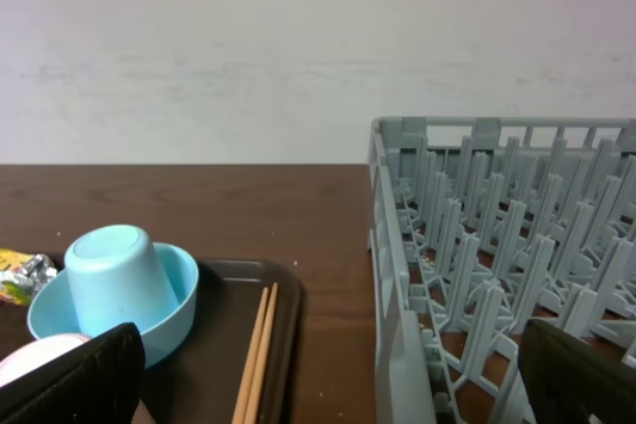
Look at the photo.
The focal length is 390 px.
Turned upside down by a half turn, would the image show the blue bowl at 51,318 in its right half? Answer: yes
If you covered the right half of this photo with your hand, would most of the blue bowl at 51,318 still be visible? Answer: yes
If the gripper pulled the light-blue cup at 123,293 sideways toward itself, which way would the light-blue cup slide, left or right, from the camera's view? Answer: right
